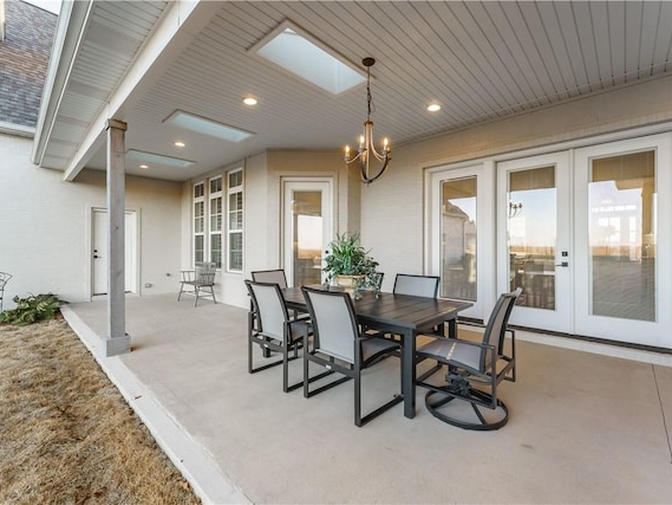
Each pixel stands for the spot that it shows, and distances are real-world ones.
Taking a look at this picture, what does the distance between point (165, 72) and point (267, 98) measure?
3.29 ft

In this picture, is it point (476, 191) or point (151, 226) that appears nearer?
point (476, 191)

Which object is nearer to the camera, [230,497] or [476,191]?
[230,497]

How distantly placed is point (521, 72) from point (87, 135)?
17.8 feet

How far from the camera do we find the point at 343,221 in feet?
17.3

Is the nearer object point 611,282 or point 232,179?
point 611,282

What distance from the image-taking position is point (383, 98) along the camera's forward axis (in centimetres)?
351

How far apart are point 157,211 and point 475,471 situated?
7.97 m

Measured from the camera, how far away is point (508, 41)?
8.42 feet

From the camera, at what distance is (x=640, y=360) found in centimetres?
311

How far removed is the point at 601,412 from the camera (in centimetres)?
218

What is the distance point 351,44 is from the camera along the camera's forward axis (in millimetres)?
2595

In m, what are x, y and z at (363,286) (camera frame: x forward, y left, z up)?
(2.98, -0.25, -0.32)

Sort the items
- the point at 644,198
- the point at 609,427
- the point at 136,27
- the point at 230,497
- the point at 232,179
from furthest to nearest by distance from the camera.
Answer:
1. the point at 232,179
2. the point at 644,198
3. the point at 136,27
4. the point at 609,427
5. the point at 230,497

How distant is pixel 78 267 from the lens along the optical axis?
639cm

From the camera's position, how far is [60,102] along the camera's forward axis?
3.50 meters

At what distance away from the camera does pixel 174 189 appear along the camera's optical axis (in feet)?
25.5

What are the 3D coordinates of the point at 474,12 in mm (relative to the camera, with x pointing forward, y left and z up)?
(2255, -984, 1708)

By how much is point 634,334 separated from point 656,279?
0.60m

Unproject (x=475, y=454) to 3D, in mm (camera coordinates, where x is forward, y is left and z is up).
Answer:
(1726, -760, -1103)

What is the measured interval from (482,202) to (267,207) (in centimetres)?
331

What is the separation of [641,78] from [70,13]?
4975 mm

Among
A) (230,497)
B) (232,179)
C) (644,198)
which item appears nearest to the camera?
(230,497)
